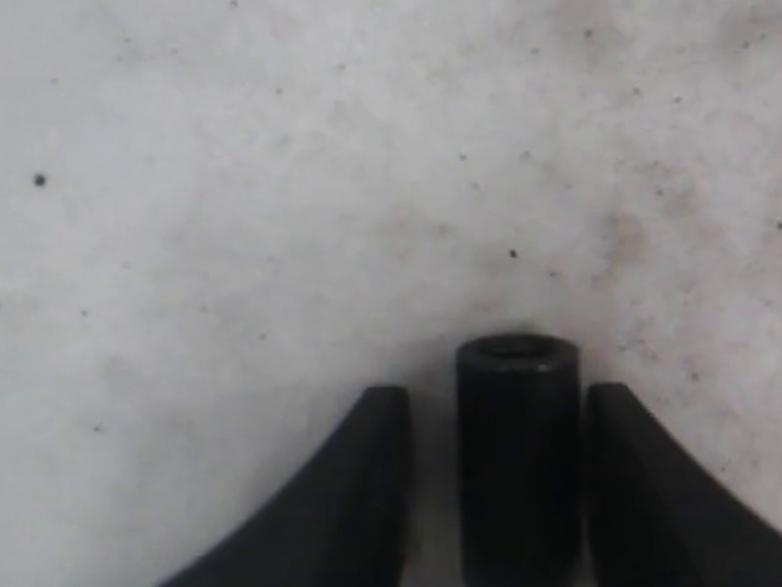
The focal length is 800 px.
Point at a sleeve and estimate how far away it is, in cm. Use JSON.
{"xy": [519, 467], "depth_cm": 10.9}
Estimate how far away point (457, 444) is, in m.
0.117
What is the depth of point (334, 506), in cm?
8.3
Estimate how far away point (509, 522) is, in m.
0.111
